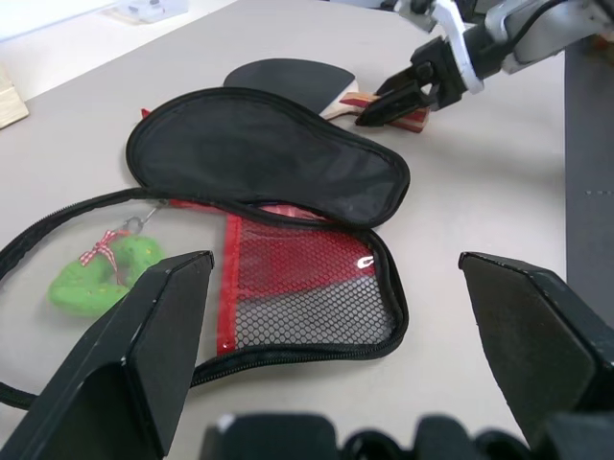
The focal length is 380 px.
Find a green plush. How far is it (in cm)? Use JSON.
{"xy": [82, 291], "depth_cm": 24.3}
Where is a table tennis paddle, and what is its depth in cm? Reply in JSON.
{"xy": [324, 88], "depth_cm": 44.8}
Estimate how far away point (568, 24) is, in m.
0.294
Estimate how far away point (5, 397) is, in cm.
19.7
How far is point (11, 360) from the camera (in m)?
0.215
